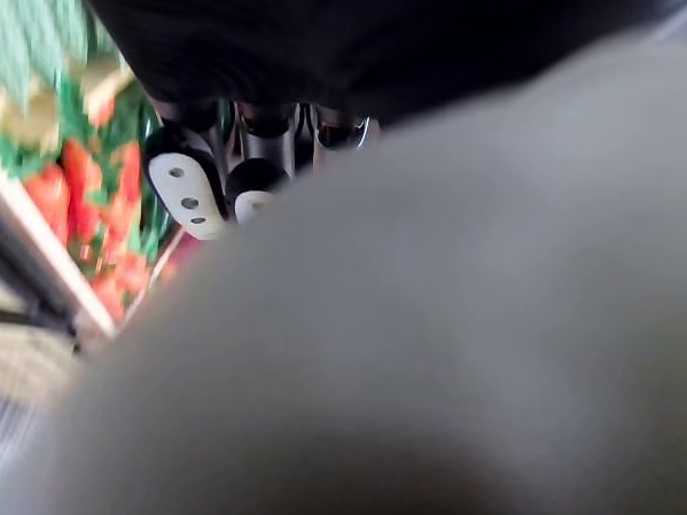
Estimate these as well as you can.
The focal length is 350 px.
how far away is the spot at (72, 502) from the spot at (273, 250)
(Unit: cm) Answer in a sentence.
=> The direct distance between the spot at (273, 250) and the spot at (72, 502) works out to 7cm.
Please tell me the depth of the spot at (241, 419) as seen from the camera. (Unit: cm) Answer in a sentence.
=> The range from the camera to the spot at (241, 419) is 5cm.
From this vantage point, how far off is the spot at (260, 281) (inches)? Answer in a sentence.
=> Seen from the camera, the spot at (260, 281) lies at a depth of 3in.
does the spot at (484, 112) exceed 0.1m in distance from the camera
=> No
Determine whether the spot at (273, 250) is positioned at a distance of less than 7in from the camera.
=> Yes
